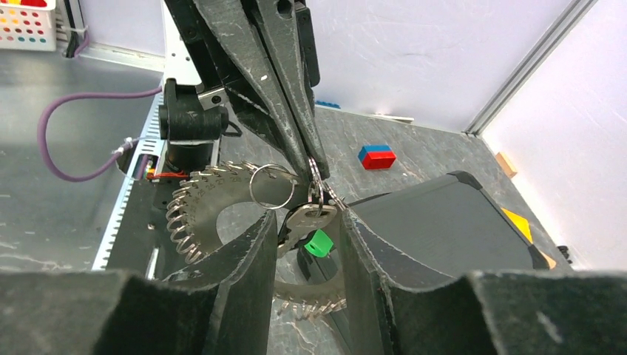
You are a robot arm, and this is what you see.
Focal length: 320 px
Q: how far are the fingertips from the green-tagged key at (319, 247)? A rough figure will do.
Around 0.03 meters to the green-tagged key at (319, 247).

